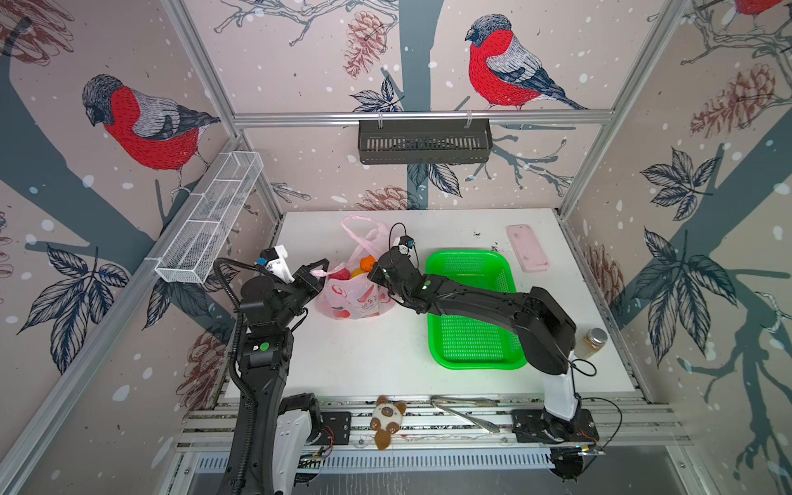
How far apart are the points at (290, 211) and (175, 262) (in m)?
0.61
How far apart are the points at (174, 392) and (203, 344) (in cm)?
13.1
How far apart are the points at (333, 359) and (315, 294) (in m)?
0.35
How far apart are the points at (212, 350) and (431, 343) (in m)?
0.63
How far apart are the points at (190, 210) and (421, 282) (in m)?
0.60
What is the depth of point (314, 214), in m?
1.25
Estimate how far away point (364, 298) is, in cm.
82.8
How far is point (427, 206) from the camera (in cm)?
127.8
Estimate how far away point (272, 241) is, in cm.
123.1
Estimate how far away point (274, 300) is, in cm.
54.8
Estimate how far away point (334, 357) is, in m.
0.89
